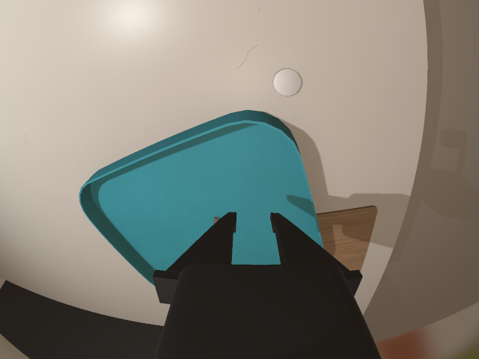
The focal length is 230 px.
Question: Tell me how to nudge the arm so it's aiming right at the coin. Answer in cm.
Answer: right by 3 centimeters, up by 10 centimeters

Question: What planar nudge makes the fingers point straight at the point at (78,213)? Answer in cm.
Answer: left by 25 centimeters, down by 7 centimeters

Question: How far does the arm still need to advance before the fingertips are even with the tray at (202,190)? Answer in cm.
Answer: approximately 7 centimeters

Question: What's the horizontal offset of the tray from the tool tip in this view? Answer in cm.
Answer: left by 5 centimeters

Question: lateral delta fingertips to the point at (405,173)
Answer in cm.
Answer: right by 17 centimeters

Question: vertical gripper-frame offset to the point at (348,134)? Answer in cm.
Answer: up by 5 centimeters

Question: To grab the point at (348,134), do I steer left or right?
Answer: right

